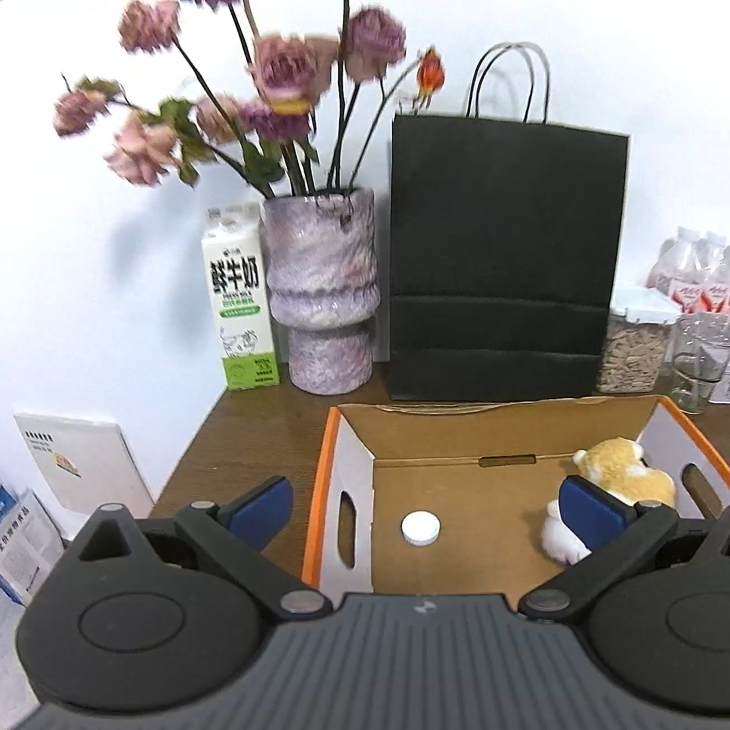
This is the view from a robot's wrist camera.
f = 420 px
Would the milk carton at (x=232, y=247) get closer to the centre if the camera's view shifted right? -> no
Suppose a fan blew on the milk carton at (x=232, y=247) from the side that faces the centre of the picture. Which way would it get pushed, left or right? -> left
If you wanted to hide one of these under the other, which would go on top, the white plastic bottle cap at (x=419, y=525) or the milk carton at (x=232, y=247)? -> the milk carton
